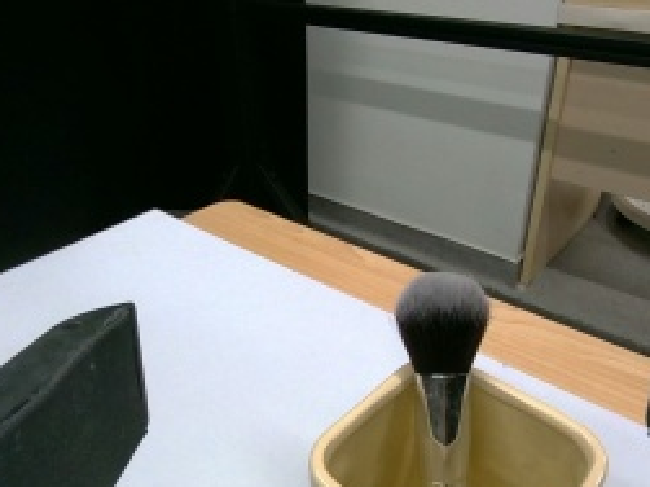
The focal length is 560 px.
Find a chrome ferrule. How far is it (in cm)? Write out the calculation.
Pixel: (444, 387)
Opposite edges: (420, 441), (467, 441)
Apparent span = 467 − 420 = 47 px
True span ≈ 1.7 cm
Depth = focal length × true span ÷ apparent span = 560 × 1.7 ÷ 47 = 20.3 cm
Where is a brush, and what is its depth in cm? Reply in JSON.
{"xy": [444, 309], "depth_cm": 20.2}
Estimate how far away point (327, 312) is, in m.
0.443
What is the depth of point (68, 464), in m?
0.071
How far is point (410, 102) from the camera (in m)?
1.531
